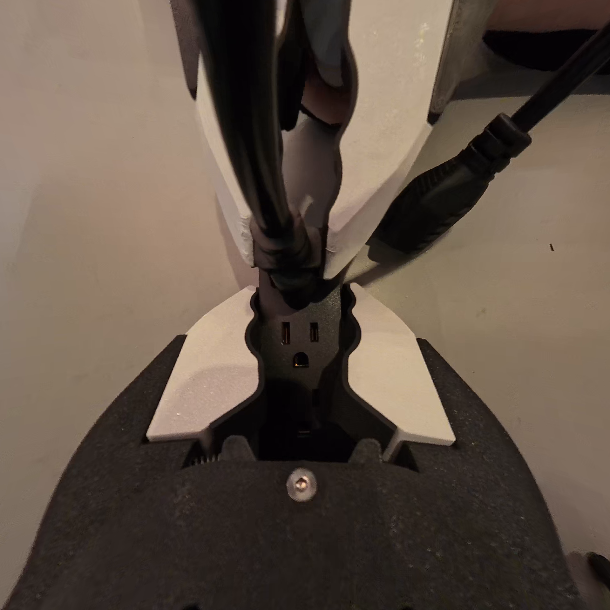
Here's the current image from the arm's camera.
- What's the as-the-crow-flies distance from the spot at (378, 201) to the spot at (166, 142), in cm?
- 16cm
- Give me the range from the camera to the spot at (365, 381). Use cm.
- 8cm
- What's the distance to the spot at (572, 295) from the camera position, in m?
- 0.14m
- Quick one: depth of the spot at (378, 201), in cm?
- 8cm
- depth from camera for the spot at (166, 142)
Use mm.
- 167mm
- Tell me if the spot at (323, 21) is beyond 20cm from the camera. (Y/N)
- N
